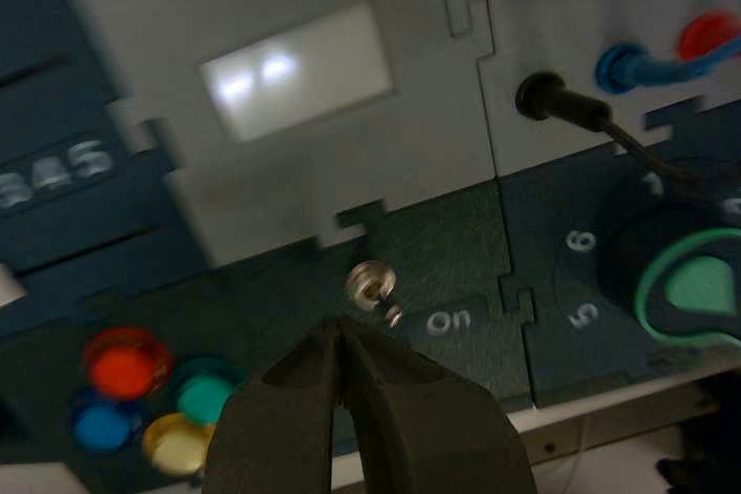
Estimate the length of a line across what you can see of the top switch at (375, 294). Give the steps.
True size ≈ 1.8 cm
Edges: (366, 310), (392, 268)
Size in the image = √((392 - 366)² + (310 - 268)²) = 49 px
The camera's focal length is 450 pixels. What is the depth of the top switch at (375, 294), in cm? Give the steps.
Depth = focal length × true size / size in the image = 450 × 1.8 / 49 = 16.5 cm
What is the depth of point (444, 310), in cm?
16.9
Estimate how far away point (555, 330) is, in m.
0.173
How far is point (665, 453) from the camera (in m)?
0.429
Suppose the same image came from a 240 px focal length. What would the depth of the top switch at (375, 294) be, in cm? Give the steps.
Depth = focal length × true size / size in the image = 240 × 1.8 / 49 = 8.8 cm
